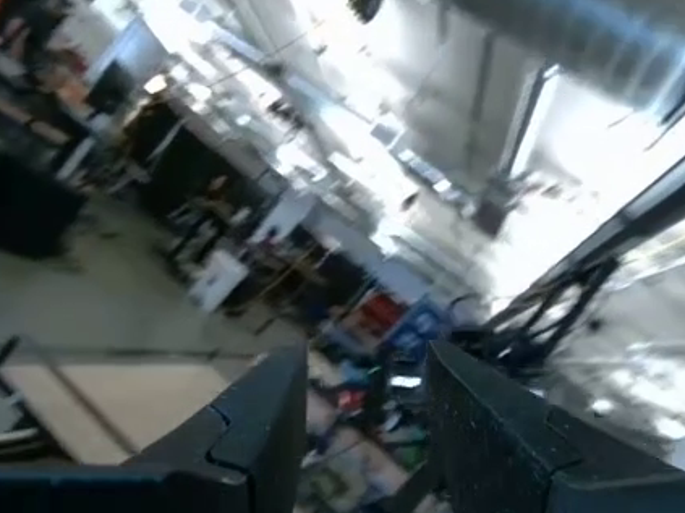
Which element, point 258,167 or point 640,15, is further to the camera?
point 258,167

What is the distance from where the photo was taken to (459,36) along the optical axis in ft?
11.241

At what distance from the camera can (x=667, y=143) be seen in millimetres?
2901

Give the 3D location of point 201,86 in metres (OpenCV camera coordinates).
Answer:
(-1.371, -1.647, 5.087)

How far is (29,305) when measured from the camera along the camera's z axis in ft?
9.783

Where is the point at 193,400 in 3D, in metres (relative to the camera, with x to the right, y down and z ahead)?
(-0.184, 0.177, 0.634)

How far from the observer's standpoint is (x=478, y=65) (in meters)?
3.532

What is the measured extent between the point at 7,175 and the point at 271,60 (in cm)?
262.2

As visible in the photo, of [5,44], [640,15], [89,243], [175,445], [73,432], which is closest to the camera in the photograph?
[175,445]

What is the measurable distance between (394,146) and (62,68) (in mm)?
2808

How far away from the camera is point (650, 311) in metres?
4.548

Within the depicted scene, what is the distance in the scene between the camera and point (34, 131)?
372.0cm

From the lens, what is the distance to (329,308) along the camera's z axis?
505.8cm

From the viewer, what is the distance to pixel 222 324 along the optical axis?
5.269 meters

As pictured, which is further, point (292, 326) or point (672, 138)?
point (292, 326)

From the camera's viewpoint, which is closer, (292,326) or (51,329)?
(51,329)

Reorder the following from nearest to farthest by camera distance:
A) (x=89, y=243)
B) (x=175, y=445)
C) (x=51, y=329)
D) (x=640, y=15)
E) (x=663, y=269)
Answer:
(x=175, y=445) → (x=640, y=15) → (x=51, y=329) → (x=663, y=269) → (x=89, y=243)

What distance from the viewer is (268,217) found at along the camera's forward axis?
512.6 centimetres

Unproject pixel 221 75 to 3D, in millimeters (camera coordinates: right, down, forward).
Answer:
(-1180, -1753, 5087)

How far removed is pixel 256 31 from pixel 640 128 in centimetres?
332.9

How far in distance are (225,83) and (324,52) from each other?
1.163 m

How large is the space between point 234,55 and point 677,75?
12.937 feet

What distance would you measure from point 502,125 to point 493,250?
4.864 feet
